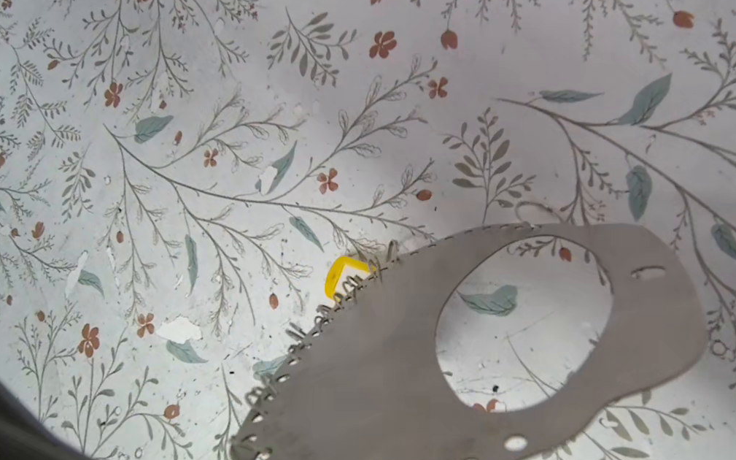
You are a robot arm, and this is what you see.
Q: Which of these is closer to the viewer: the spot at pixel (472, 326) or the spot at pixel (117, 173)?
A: spot at pixel (472, 326)
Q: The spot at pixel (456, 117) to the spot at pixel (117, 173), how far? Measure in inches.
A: 9
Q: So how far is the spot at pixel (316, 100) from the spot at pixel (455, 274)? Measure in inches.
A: 5
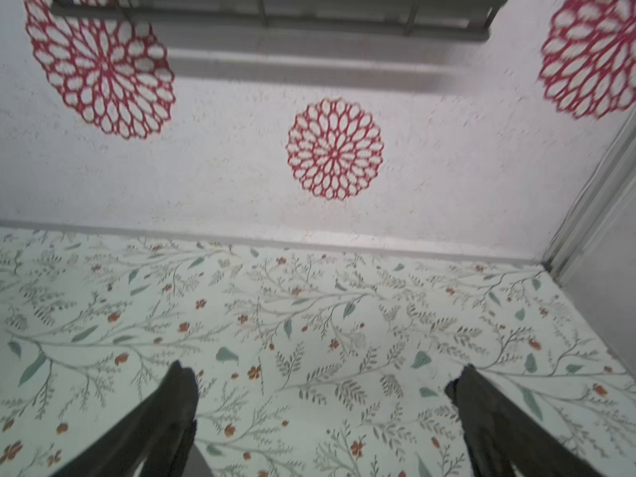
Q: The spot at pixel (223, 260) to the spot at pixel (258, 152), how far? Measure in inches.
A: 8
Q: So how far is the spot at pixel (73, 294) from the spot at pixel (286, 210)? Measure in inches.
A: 14
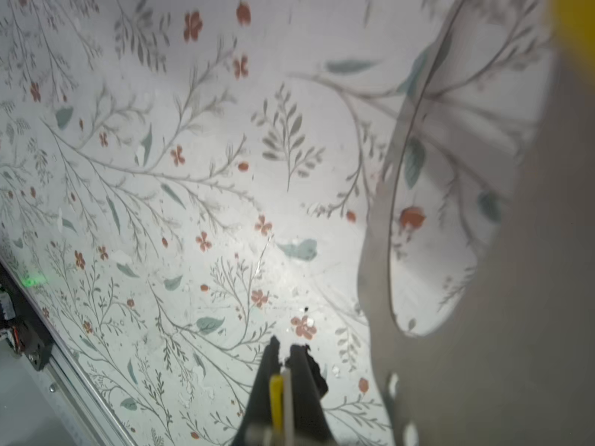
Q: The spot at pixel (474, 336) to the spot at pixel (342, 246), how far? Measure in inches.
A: 3
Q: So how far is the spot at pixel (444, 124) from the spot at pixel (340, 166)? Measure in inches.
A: 2
